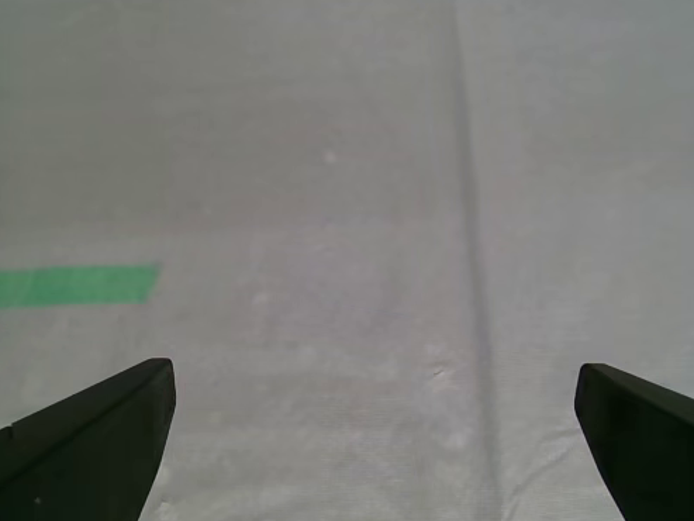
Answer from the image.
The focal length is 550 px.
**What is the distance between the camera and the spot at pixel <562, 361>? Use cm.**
28.3 cm

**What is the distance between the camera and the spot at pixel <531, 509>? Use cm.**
26.9 cm

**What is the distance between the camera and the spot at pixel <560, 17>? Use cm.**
31.3 cm

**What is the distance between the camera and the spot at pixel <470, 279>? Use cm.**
28.6 cm

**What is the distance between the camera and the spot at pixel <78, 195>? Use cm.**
27.8 cm

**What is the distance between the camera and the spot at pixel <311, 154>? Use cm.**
29.0 cm

